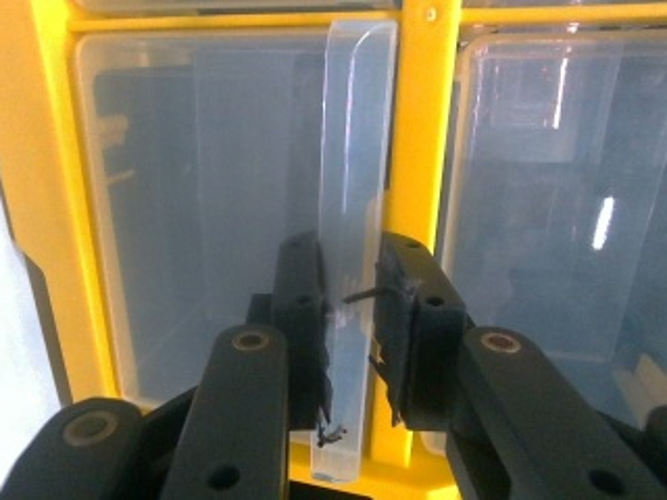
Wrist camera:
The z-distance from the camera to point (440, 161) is 10.5 centimetres.
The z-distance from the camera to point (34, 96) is 10.8 centimetres.
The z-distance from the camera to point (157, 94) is 11.2 centimetres.
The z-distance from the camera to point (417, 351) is 7.7 centimetres.
